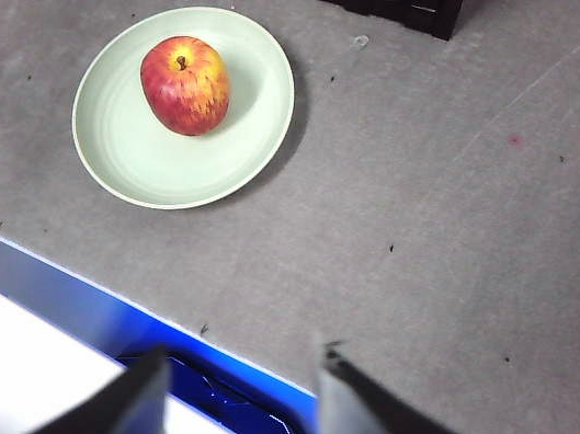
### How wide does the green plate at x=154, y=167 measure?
19.7 centimeters

